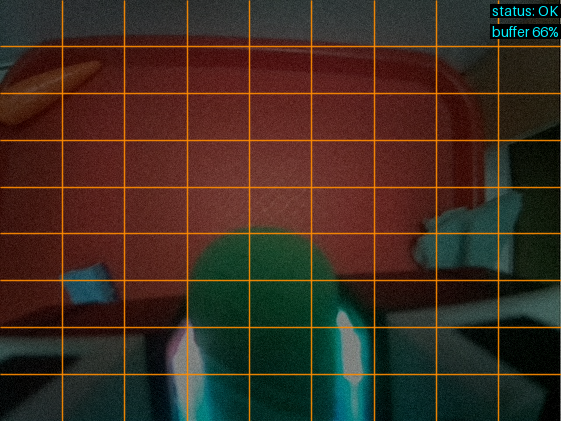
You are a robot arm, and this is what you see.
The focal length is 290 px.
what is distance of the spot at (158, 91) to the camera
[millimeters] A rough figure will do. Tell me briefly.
Estimated at 236 mm.
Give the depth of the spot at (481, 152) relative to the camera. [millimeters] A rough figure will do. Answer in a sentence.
I'd say 221 mm.
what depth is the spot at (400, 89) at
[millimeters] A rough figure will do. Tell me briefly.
Maybe 241 mm.
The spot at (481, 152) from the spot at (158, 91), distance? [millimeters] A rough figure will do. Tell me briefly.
About 269 mm, straight-line.
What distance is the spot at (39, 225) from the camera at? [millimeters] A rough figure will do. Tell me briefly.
Approximately 224 mm.
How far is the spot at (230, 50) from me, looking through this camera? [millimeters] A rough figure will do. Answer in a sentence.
The depth is 231 mm.
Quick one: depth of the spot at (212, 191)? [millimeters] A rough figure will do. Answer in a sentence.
I'd estimate 230 mm.
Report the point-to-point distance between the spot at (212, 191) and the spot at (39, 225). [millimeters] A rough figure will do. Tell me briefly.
Best guess: 146 mm.
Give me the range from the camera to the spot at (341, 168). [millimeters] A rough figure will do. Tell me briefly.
Close to 235 mm.
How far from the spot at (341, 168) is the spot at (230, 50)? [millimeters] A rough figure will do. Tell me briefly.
About 132 mm apart.
